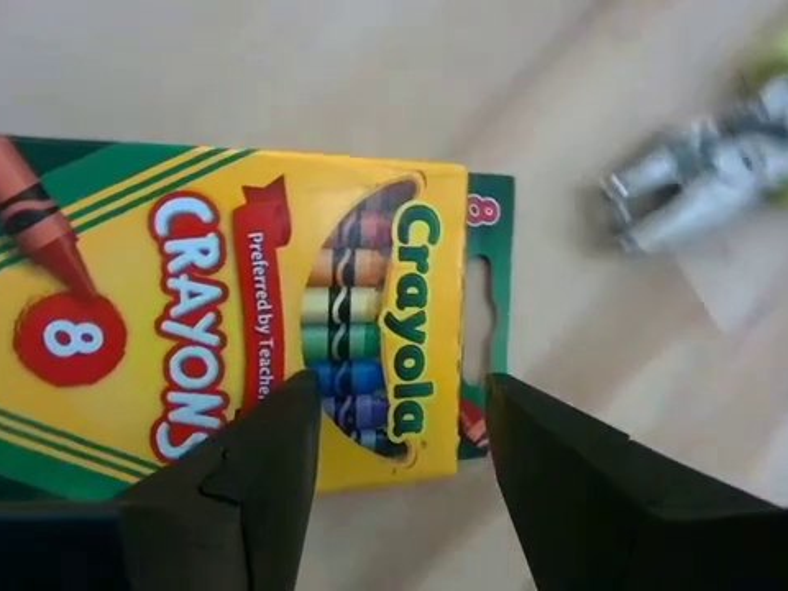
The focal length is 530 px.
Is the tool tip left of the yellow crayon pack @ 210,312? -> No.
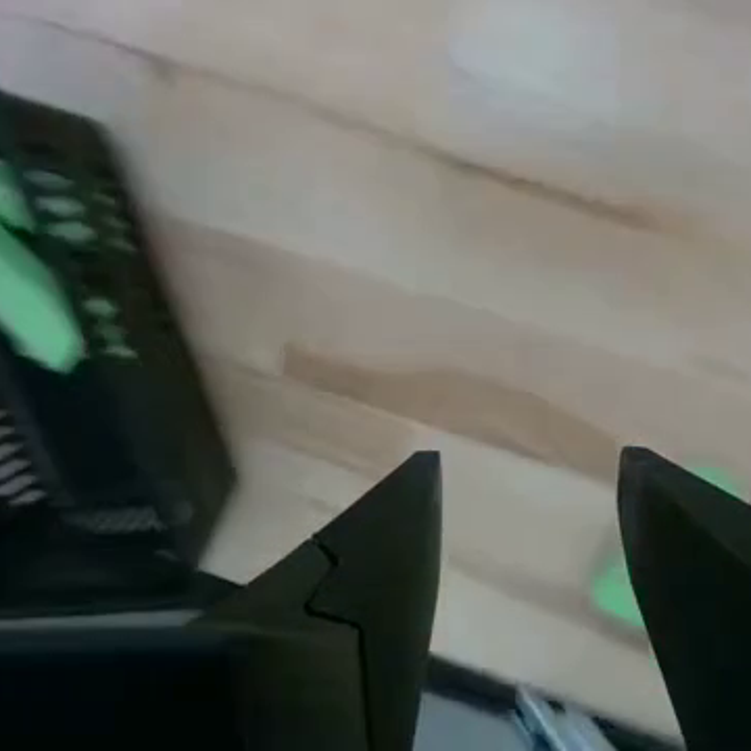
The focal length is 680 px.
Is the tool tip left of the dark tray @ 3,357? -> No.
